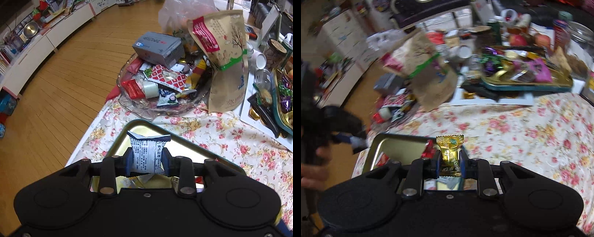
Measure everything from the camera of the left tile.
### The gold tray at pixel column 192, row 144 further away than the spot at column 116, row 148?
no

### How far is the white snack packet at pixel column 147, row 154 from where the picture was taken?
13.6 centimeters.

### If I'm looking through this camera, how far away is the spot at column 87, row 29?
Its depth is about 129.1 centimeters.

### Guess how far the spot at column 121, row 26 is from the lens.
About 113.8 centimeters from the camera.

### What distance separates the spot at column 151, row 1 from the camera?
Approximately 142.6 centimeters.

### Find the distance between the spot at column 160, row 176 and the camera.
Estimated at 27.1 centimeters.

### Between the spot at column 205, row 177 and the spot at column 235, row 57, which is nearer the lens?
The spot at column 205, row 177 is the nearer one.

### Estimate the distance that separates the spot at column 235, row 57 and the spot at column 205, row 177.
I'd say 25.8 centimeters.

